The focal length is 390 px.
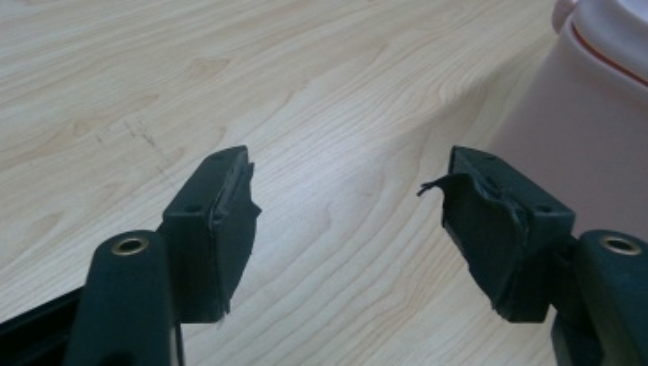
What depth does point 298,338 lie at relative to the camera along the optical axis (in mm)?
202

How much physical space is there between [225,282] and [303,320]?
13.6 cm

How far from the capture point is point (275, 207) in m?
0.25

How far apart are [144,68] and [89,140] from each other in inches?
3.16

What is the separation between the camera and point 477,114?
318 millimetres

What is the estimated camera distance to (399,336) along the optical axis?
20.8cm

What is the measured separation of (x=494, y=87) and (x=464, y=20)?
10.2cm

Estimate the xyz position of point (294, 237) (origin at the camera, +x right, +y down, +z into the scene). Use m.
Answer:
(-0.018, 0.034, 0.236)

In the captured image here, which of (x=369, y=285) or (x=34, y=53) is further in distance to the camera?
(x=34, y=53)

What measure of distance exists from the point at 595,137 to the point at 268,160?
0.19m

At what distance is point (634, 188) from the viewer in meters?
0.17

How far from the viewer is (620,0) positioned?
6.03 inches

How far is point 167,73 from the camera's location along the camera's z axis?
1.004ft

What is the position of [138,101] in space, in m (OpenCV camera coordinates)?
(-0.139, -0.061, 0.286)

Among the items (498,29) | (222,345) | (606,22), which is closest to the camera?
(606,22)

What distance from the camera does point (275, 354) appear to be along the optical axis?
19.7cm

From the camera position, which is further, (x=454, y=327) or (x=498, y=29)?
(x=498, y=29)

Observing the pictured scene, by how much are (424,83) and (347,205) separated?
0.481 ft

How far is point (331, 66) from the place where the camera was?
0.33 meters

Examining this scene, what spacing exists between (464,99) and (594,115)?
0.547 ft

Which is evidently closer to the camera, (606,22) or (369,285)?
(606,22)

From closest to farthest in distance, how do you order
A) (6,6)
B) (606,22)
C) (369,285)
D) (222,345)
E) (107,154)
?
(606,22), (222,345), (369,285), (107,154), (6,6)

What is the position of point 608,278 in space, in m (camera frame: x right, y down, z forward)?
(0.046, 0.016, 0.063)
